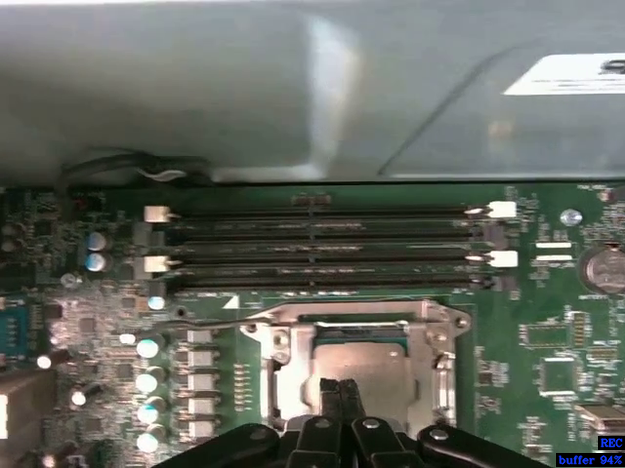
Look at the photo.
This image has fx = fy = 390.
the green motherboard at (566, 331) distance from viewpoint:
0.175 metres
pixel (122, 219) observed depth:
0.174 metres
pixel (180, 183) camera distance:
0.174 metres
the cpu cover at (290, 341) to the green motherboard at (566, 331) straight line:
0.126 metres
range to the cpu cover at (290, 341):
0.167 metres
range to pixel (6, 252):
0.169 metres
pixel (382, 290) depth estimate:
0.173 metres
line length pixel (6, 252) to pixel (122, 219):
0.051 metres
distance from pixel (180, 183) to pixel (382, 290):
0.103 metres
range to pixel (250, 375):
0.173 metres
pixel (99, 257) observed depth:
0.166 metres
